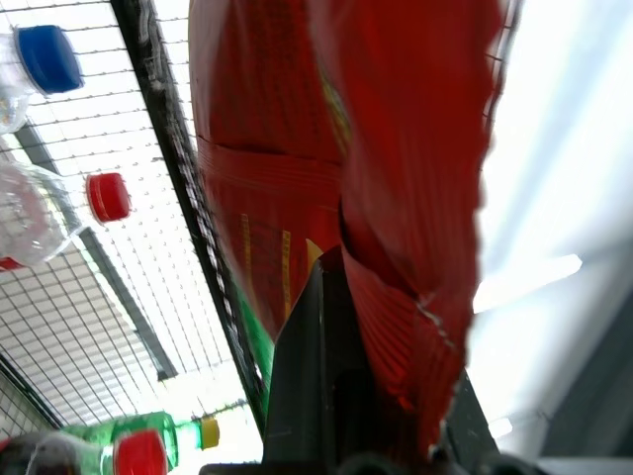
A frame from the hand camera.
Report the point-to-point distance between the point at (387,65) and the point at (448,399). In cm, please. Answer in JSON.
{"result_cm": 5.8}
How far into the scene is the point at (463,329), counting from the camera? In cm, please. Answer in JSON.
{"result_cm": 6.3}
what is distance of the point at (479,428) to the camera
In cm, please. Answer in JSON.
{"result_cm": 6.6}
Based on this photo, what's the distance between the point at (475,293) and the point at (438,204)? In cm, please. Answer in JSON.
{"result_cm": 1.6}
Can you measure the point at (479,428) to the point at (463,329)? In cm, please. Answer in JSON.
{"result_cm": 1.8}
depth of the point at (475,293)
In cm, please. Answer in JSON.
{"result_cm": 6.4}
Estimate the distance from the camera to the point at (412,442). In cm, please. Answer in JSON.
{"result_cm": 7.1}
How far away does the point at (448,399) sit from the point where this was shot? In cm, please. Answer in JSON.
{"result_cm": 6.5}
